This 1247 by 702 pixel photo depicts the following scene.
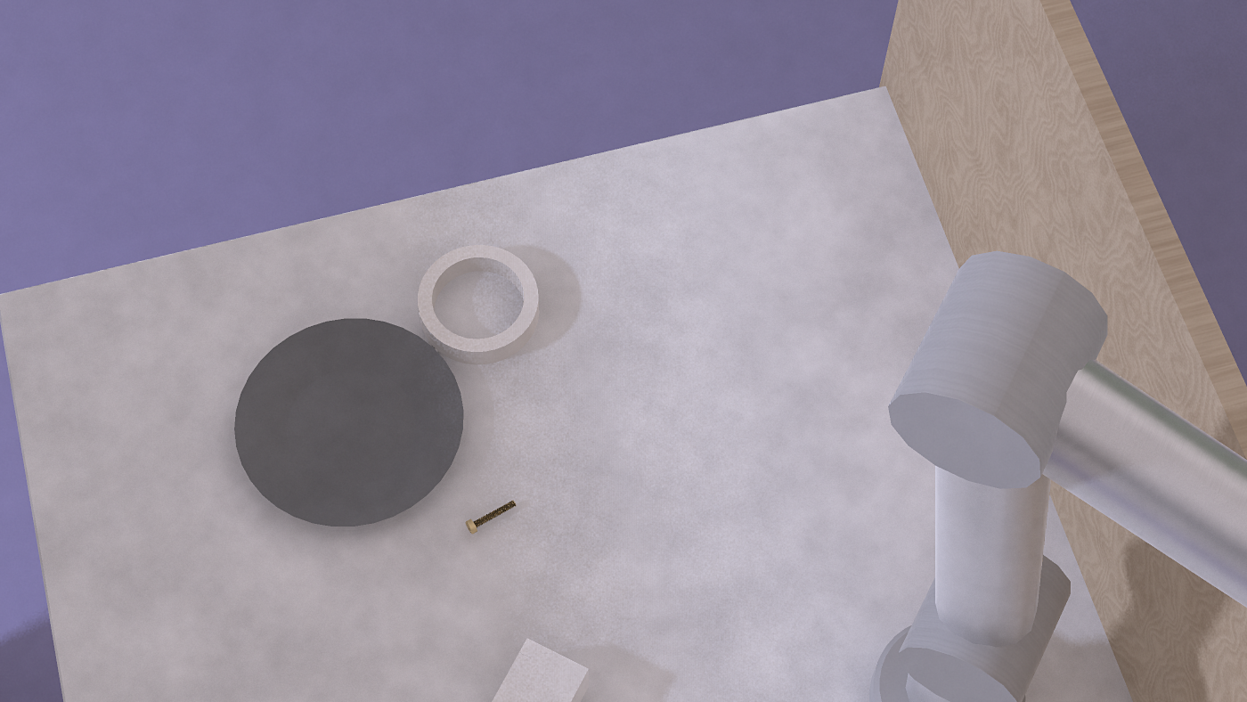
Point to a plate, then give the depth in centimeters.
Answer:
[348,422], 165.8 centimeters

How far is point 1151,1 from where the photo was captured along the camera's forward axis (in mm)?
2893

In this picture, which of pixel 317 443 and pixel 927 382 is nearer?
pixel 927 382

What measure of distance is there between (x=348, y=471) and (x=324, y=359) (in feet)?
0.331

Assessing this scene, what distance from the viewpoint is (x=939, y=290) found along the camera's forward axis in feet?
5.649

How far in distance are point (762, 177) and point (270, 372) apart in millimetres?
453

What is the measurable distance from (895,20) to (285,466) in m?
0.633

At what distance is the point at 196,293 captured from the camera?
1713mm

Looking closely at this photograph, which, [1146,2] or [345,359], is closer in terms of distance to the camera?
[345,359]

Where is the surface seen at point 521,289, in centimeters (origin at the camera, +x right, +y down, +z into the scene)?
(-8.5, -5.1, 170.5)

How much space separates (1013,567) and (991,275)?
9.41 inches

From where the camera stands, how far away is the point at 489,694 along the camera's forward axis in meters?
1.564

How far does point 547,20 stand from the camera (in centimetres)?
286.6

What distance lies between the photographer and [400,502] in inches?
63.60

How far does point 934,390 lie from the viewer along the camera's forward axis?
1052mm

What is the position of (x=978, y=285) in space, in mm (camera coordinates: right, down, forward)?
(188, -35, 1082)

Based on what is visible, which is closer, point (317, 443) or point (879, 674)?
point (879, 674)

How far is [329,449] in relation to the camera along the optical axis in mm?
1647
